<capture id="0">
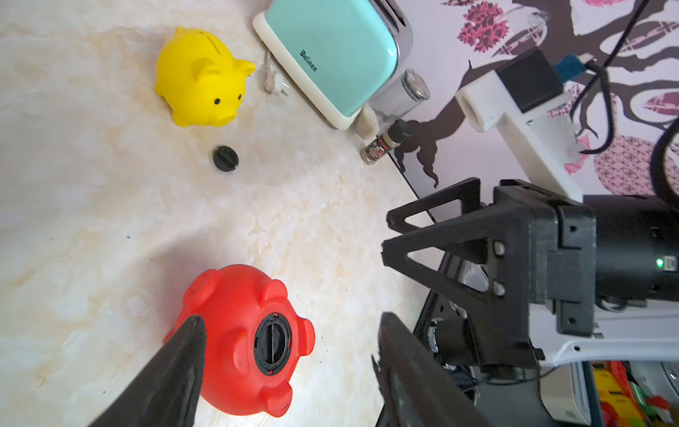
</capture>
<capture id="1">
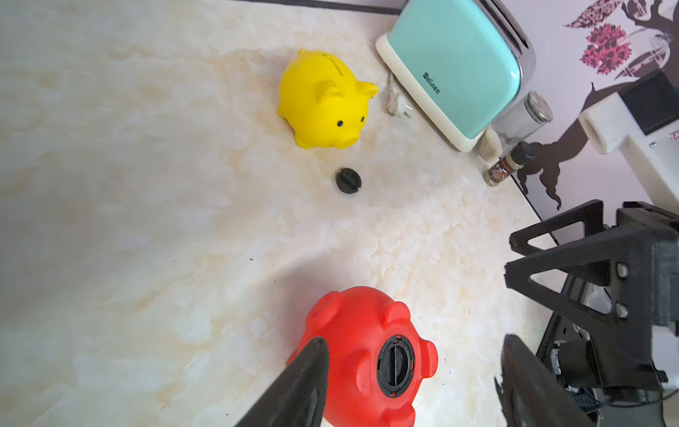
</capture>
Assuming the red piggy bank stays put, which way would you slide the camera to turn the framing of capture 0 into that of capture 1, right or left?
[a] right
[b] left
b
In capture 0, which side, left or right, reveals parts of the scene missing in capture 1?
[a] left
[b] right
b
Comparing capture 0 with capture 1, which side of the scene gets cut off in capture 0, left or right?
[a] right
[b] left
b
